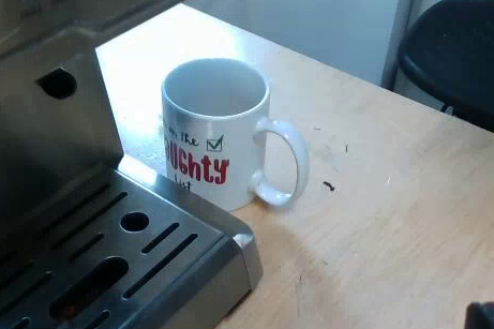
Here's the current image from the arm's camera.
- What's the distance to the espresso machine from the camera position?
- Approximately 38.1 cm.
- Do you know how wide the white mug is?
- Approximately 10.2 cm.
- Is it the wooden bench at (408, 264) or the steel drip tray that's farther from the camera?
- The wooden bench.
